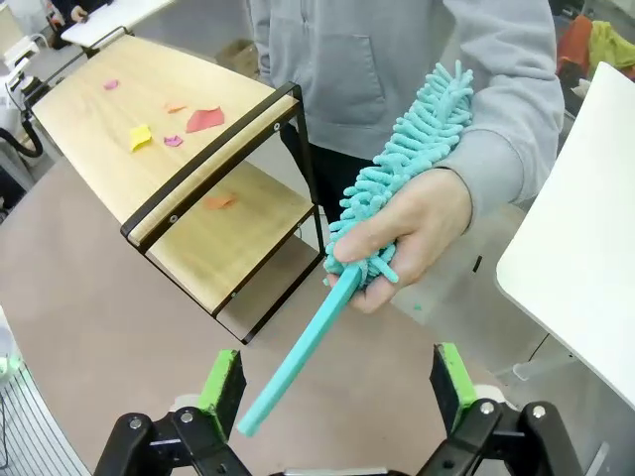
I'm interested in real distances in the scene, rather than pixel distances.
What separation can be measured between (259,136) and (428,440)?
48.2 cm

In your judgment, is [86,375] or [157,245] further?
[86,375]

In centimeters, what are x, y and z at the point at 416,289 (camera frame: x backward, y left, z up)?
(-144.8, -41.9, -18.5)

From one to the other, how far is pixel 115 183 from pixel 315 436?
441 millimetres

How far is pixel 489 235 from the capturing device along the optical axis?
1.53 metres

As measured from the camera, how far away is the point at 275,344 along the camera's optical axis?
56.3 cm

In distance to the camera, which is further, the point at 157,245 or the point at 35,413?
the point at 35,413

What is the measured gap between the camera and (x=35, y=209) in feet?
2.48

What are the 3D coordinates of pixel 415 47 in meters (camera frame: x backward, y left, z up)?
(-0.496, -0.158, 0.316)

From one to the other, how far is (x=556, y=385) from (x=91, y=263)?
163.7 cm

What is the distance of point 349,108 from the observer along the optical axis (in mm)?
632

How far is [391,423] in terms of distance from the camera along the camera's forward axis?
49.0 centimetres

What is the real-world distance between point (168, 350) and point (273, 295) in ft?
0.70

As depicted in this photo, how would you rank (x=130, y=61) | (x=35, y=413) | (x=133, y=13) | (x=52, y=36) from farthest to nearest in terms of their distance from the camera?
(x=52, y=36) > (x=133, y=13) > (x=35, y=413) > (x=130, y=61)

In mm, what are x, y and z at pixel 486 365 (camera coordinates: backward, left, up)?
(-1265, -683, -483)

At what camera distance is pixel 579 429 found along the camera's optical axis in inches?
41.23

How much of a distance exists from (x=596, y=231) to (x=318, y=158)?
2.208 feet

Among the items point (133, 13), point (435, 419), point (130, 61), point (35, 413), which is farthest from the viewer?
point (133, 13)

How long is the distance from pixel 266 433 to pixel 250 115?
453mm

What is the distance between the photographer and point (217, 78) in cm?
36.2

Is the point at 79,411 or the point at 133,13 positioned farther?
the point at 133,13

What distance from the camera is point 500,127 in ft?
0.96

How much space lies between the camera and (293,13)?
1.666ft
